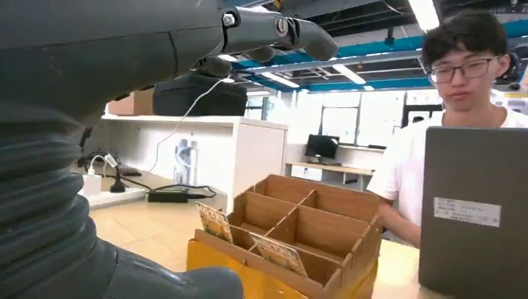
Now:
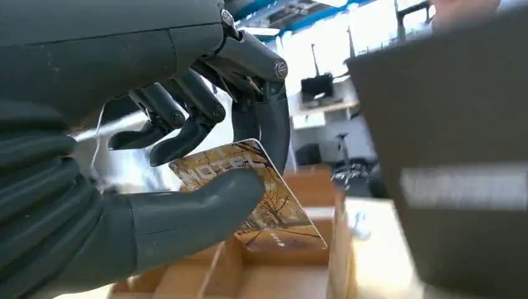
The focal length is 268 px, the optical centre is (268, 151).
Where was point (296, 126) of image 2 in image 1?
[294, 175]
